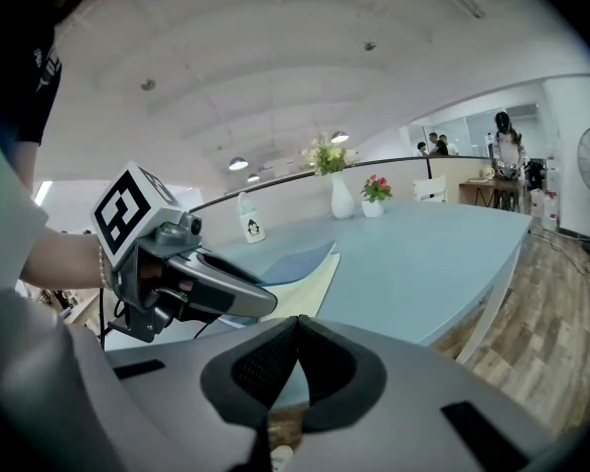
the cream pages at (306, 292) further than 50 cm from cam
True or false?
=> False
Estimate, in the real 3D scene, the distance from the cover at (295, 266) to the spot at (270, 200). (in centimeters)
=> 59.5 cm
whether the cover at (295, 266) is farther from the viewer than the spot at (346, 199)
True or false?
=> False
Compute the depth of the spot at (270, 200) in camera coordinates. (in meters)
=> 0.824 m
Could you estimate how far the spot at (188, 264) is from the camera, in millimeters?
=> 108 mm
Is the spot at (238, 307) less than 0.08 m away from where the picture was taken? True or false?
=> False
